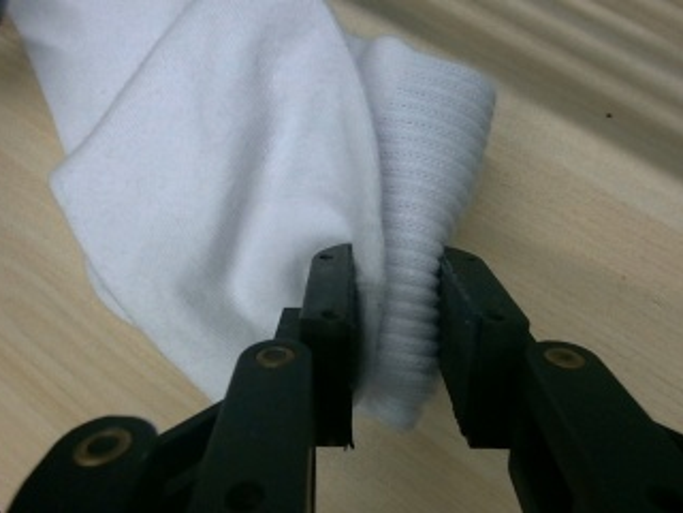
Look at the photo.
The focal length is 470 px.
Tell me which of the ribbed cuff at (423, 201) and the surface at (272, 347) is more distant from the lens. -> The ribbed cuff at (423, 201) is further away.
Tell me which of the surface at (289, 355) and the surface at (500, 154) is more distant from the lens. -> The surface at (500, 154) is further away.
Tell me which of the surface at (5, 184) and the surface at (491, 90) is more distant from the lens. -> The surface at (5, 184) is further away.
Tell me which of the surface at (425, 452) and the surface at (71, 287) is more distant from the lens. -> The surface at (71, 287) is further away.
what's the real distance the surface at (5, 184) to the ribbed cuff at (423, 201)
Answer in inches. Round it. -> roughly 6 in
